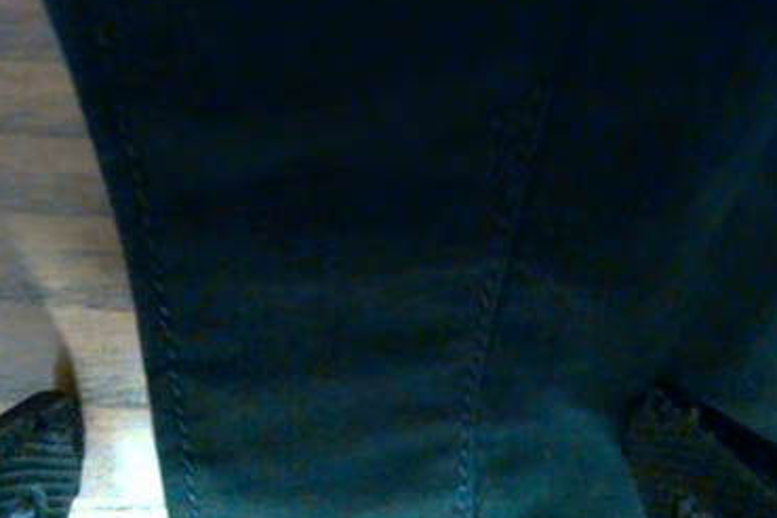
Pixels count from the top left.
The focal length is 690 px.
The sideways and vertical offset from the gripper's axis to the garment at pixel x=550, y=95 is 0.026 m right and 0.044 m up.
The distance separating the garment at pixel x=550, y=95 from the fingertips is 0.052 m.
